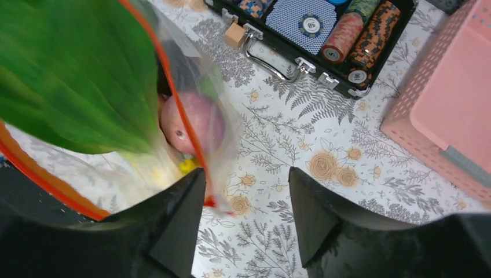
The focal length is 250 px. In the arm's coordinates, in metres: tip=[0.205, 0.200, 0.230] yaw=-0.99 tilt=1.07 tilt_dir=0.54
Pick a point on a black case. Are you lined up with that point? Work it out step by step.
Black case: pixel (312, 65)
Going straight down, the gripper lands at: (237, 183)
Offset right in the image ≈ 0.111 m
Offset up in the image ≈ 0.171 m
Image right, in the arm's axes = (cos(yaw), sin(yaw)) = (cos(-0.99), sin(-0.99)) = (0.549, -0.836)
Image up, in the arm's axes = (-sin(yaw), cos(yaw)) = (0.836, 0.549)
Move = offset right · image right + offset up · image up = 0.111 · (0.549, -0.836) + 0.171 · (0.836, 0.549) = (0.204, 0.001) m
New position = tip + move = (0.205, 0.200) + (0.204, 0.001) = (0.409, 0.201) m
Length of the move = √(0.204² + 0.001²) = 0.204 m
Lined up (within 0.02 m)? 0.204 ≥ 0.02, so no
